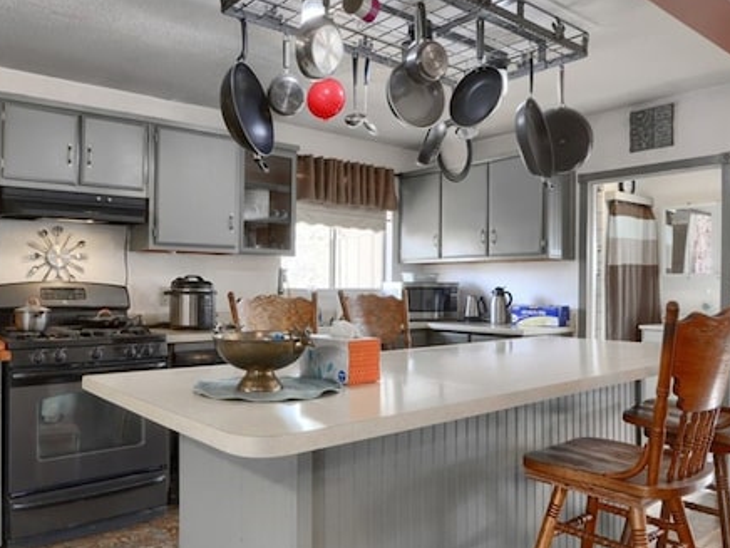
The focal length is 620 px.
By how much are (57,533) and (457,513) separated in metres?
2.06

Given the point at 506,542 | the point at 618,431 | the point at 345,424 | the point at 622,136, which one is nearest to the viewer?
the point at 345,424

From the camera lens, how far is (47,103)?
314cm

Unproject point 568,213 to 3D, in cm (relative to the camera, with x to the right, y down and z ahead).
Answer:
(140, -41, 440)

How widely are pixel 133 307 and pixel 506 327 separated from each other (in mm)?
2523

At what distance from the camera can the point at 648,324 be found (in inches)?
203

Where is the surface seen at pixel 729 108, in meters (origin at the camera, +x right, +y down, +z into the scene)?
(2.08, -0.95, 3.74)

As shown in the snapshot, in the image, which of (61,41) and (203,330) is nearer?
(61,41)

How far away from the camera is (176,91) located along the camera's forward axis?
12.4 ft

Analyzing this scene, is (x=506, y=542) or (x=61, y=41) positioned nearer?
(x=506, y=542)

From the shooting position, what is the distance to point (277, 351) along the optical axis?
143 cm

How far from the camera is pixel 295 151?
4162 millimetres

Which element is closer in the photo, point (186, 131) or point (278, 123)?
point (186, 131)

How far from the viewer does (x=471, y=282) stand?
524cm

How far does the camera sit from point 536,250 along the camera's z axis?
14.5ft

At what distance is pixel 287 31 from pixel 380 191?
2875 millimetres

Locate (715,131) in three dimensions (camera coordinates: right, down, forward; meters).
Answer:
(2.04, -0.83, 3.80)

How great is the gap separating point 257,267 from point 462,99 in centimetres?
228

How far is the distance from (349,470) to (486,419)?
568mm

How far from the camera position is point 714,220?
5386mm

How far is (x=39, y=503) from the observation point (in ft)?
9.00

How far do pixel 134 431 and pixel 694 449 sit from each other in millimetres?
2549

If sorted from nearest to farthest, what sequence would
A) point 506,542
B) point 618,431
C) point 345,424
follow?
point 345,424
point 506,542
point 618,431
